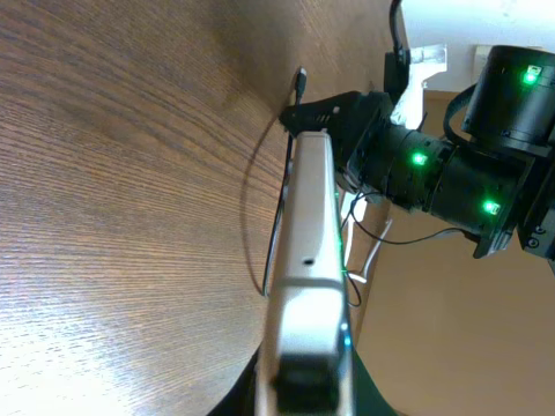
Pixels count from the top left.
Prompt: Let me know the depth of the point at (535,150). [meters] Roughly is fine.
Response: 0.23 m.

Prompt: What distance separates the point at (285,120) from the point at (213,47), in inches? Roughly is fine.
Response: 4 in.

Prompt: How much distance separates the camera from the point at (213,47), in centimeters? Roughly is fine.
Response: 26 cm.

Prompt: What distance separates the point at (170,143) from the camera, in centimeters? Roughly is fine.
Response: 25 cm.

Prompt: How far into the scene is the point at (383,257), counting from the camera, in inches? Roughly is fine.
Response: 38 in.

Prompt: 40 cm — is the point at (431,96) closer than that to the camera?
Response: No.

